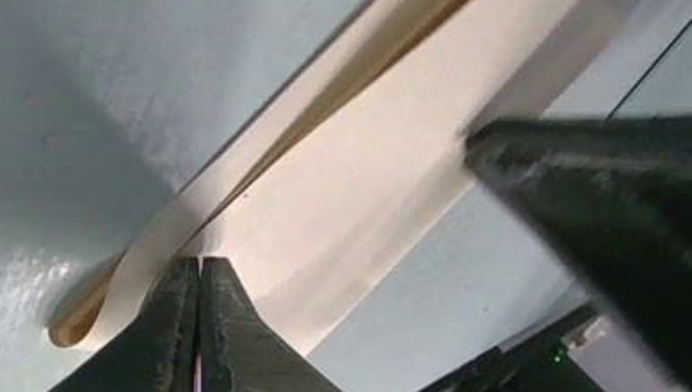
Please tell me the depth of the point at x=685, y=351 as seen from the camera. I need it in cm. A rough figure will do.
Around 20 cm.
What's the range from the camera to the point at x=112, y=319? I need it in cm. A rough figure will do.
Around 15 cm.
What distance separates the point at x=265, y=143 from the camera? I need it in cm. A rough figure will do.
Around 14 cm.
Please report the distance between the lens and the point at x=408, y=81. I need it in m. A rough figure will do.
Around 0.16 m.
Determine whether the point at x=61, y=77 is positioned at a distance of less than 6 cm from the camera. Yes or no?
No.
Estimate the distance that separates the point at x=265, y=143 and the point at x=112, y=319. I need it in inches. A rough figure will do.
Around 2 in.
